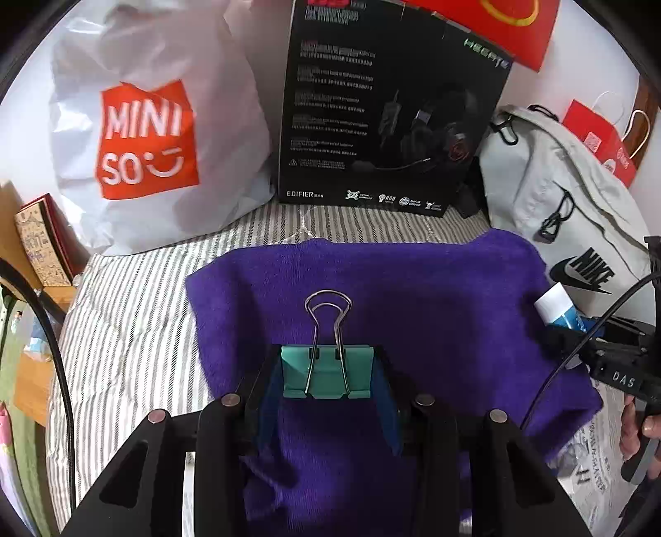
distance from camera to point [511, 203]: 24.2 centimeters
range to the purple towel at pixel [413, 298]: 21.1 centimeters
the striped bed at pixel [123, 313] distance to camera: 17.1 centimeters
